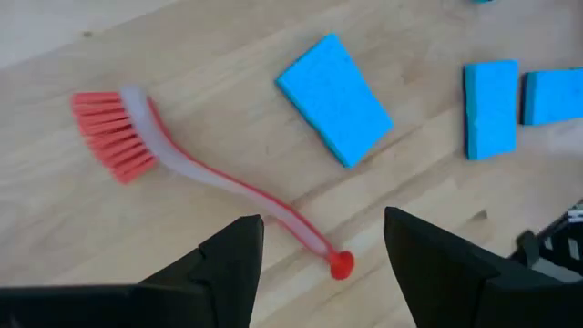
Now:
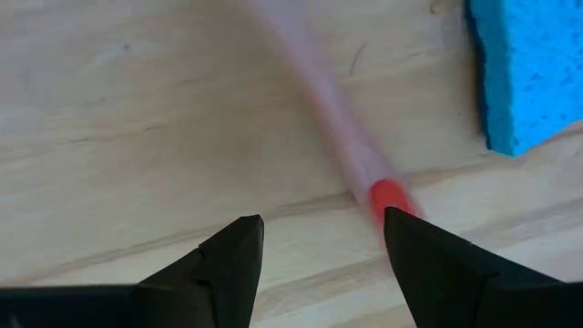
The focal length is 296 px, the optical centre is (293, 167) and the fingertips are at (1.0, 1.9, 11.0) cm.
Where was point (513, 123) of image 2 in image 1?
[340, 152]
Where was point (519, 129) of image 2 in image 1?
[346, 154]
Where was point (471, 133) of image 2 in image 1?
[332, 162]
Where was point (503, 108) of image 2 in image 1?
[335, 148]
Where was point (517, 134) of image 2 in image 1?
[345, 156]
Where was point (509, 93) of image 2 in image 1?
[328, 137]
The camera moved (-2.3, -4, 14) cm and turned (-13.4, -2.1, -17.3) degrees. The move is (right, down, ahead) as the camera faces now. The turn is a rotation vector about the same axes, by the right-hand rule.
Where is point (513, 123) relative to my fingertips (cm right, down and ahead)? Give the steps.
Match in image 1: (340, 152)
Lens distortion: small
Corrected for the turn = (340, 152) rotated by (13.4, 2.1, 17.3) degrees = (366, 98)
Shift in x = 366 - 513 = -147 px
Pixels from centre = 366 - 293 = 73 px
Depth = (focal length · move right - pixels from centre · move ahead) / shift = (296 · (-2.3) - 73 · 14) / (-147) = (-680.8 - 1022) / (-147) = -1702.8 / (-147) = 11.6 cm
Right of the camera = (x - centre x) · depth / focal length = (513 - 293) · 11.6 / 296 = 8.6 cm
Down from the camera = (y - centre y) · depth / focal length = (123 - 167) · 11.6 / 296 = -1.7 cm
Offset = (right, down, depth) - fingertips = (8.6, -1.7, 11.6) - (1.0, 1.9, 11.0) = (7.6, -3.6, 0.6) cm
Between the fingers? no
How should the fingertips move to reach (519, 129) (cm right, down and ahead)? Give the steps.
Match in image 1: (346, 154)
Lens distortion: small
Corrected for the turn = (346, 154) rotated by (13.4, 2.1, 17.3) degrees = (371, 102)
Shift in x = 371 - 519 = -148 px
Pixels from centre = 371 - 293 = 78 px
Depth = (focal length · move right - pixels from centre · move ahead) / shift = (296 · (-2.3) - 78 · 14) / (-148) = (-680.8 - 1092) / (-148) = -1772.8 / (-148) = 12.0 cm
Right of the camera = (x - centre x) · depth / focal length = (519 - 293) · 12.0 / 296 = 9.2 cm
Down from the camera = (y - centre y) · depth / focal length = (129 - 167) · 12.0 / 296 = -1.5 cm
Offset = (right, down, depth) - fingertips = (9.2, -1.5, 12.0) - (1.0, 1.9, 11.0) = (8.2, -3.4, 1.0) cm
Between the fingers? no
